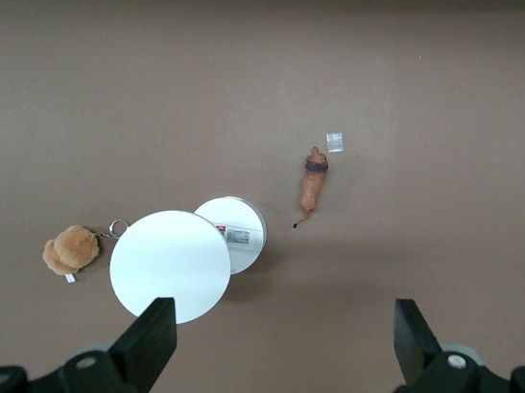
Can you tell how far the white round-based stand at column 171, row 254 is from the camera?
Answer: That's 374 millimetres.
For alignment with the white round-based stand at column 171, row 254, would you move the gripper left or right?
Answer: The answer is left.
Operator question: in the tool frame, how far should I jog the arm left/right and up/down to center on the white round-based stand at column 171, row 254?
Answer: Shift 130 millimetres left and 44 millimetres down.
